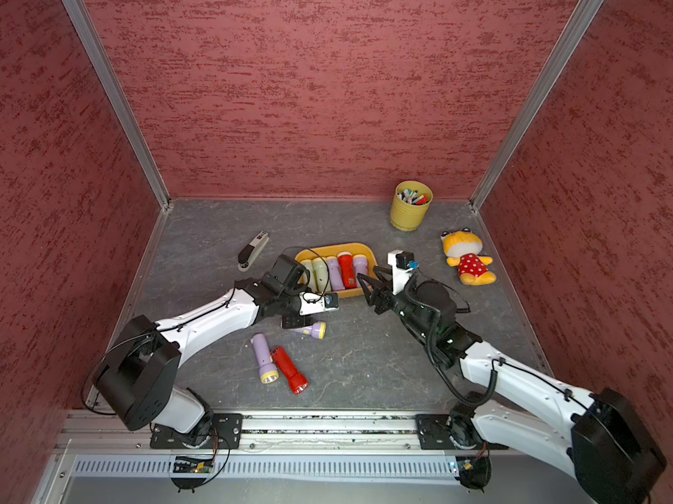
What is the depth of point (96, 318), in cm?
87.5
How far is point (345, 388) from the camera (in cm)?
81.8
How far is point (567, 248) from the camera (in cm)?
84.8
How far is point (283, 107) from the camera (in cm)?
96.7
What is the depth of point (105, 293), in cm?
91.9
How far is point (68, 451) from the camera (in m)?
0.732
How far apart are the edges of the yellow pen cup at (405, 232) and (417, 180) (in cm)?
17.6
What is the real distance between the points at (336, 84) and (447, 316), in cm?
67.2
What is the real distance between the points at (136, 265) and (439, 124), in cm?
108.5
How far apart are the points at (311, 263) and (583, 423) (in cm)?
68.7
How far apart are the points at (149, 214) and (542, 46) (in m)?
1.296
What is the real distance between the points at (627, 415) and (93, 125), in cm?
119.0
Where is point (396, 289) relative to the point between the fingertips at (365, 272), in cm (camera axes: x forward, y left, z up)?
-7.8, -5.3, -2.6
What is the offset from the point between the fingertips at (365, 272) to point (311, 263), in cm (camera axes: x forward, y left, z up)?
19.9, 13.0, 0.3
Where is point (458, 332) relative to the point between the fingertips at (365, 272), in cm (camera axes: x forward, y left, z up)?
-16.4, -15.1, -9.4
